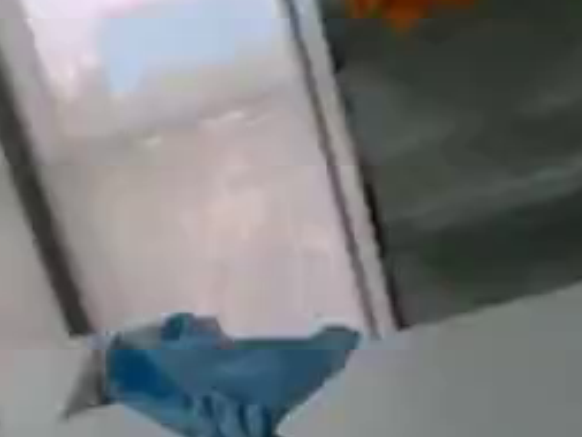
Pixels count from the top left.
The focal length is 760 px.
Quick one: the spot at (544, 157) or the spot at (70, 295), which is farther out from the camera? The spot at (70, 295).
How far apart, point to point, are the spot at (67, 120) and the spot at (544, 157)? 102 cm.
The spot at (408, 274) is less than 90 cm from camera, true? Yes or no? No.
Compute the depth of the spot at (472, 106) in camera coordinates. 154 cm.
Estimate the camera's range to the spot at (456, 157). 141 cm.
Tell me the distance between the camera and the spot at (67, 120). 172 cm.
Find the depth of the spot at (267, 155). 173 cm.
